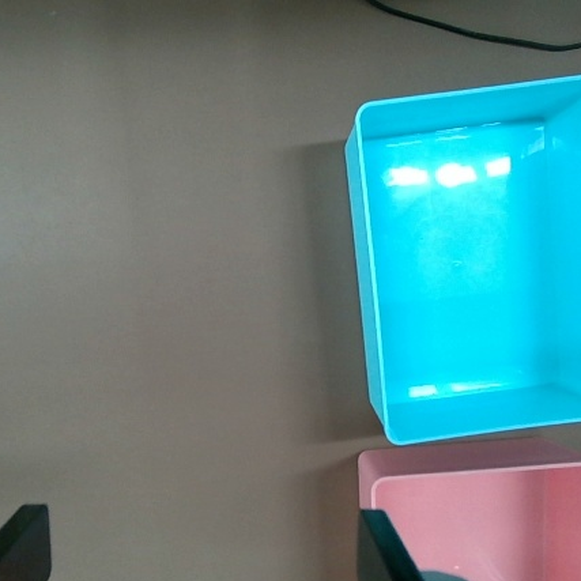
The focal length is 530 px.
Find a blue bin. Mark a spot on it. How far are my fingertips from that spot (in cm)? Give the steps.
Where the fingertips would meet: pixel (208, 520), depth ≈ 16.4 cm
Blue bin: pixel (489, 196), depth ≈ 58.1 cm
Ahead = object depth - fingertip depth = 58.1 - 16.4 = 41.7 cm
Right of the fingertips ≈ 28.4 cm
Down from the fingertips ≈ -20.6 cm
Total distance = √(ahead² + right² + down²) = √(41.7² + 28.4² + (-20.6)²) = 54.5 cm
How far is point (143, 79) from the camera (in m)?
0.561
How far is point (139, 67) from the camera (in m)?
0.559
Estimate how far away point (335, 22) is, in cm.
55.5
